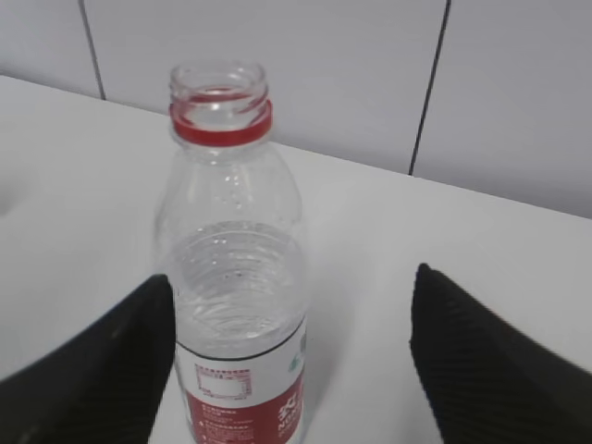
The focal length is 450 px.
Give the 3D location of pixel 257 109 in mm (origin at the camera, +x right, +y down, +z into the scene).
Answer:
(-12, -29, 137)

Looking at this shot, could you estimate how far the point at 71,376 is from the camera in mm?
73

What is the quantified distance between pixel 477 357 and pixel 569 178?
45.3 cm

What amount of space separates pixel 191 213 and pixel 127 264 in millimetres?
265

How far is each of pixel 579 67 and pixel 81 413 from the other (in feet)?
1.514

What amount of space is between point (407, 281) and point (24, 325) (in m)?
0.297

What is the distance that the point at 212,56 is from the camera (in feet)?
1.719

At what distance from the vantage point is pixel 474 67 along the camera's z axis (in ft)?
1.415

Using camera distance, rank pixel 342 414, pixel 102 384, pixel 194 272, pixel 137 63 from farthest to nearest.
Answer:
pixel 137 63 > pixel 342 414 > pixel 194 272 > pixel 102 384

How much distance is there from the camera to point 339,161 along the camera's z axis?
0.530 metres

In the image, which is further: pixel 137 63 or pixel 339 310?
pixel 137 63

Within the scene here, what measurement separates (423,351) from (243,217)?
0.233 ft

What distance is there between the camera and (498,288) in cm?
37.9

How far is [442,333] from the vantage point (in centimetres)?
10.1

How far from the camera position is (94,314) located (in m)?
0.344

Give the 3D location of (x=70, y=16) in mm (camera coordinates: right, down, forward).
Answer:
(-284, -236, 571)

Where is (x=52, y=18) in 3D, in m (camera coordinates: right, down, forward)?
(-0.315, -0.238, 0.586)

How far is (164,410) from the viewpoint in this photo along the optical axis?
0.286 m

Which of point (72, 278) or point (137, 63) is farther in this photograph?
point (137, 63)

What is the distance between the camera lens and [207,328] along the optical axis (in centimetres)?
17.0

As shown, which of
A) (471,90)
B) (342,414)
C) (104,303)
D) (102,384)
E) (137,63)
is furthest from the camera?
(137,63)

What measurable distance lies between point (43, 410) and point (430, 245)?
387 mm

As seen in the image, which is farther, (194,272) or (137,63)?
(137,63)
